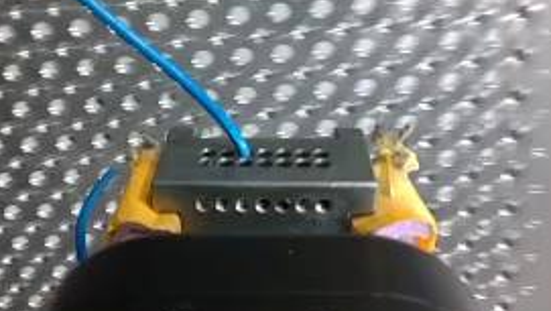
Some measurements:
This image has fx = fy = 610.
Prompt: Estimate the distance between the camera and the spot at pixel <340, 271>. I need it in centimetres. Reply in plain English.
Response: I'd estimate 8.2 cm.

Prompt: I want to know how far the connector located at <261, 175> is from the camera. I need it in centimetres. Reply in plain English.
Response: The depth is 12.0 cm.

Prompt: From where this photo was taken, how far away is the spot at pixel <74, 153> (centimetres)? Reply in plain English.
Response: 33.1 cm, roughly.

